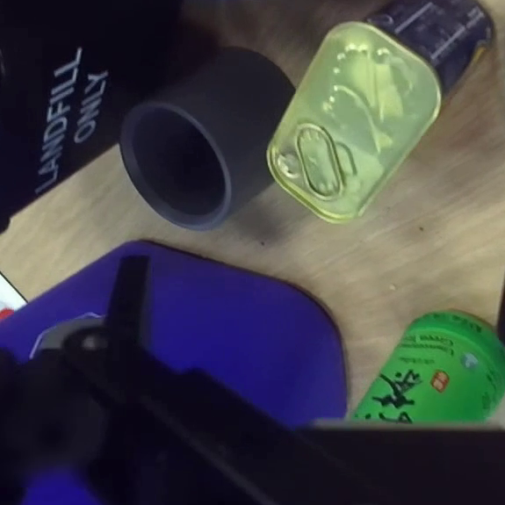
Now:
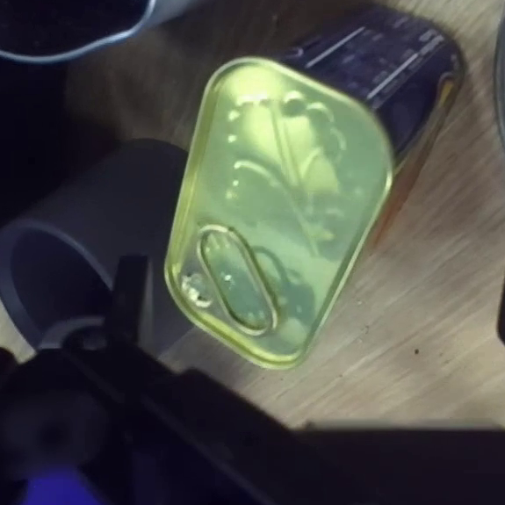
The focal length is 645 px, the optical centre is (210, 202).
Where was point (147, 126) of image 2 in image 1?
[243, 37]
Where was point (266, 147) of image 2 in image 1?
[359, 79]
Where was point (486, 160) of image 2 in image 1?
[496, 101]
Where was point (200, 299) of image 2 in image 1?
[289, 172]
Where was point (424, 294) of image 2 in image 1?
[436, 189]
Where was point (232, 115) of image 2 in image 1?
[340, 56]
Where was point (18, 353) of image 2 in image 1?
[95, 204]
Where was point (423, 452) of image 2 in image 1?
on the gripper
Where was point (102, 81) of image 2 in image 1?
out of view
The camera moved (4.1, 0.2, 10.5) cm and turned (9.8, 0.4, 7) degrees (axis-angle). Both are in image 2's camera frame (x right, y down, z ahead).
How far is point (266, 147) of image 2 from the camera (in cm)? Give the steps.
Match in image 1: (359, 79)
Lens distortion: small
Corrected for the turn = (359, 79) rotated by (-9.8, -0.4, -7) degrees = (342, 174)
Parallax in x = 342 − 266 = 76 px
Pixels from centre = 342 − 210 = 132 px
Depth = (focal length × move right − pixels from centre × move ahead) / parallax = (645 × 4.1 − 132 × 10.5) / 76 = (2644.5 − 1386) / 76 = 1258.5 / 76 = 16.6 cm
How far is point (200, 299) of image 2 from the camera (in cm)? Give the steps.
Match in image 1: (289, 172)
Lens distortion: small
Corrected for the turn = (289, 172) rotated by (-9.8, -0.4, -7) degrees = (287, 273)
Parallax in x = 287 − 200 = 87 px
Pixels from centre = 287 − 210 = 77 px
Depth = (focal length × move right − pixels from centre × move ahead) / parallax = (645 × 4.1 − 77 × 10.5) / 87 = (2644.5 − 808.5) / 87 = 1836 / 87 = 21.1 cm
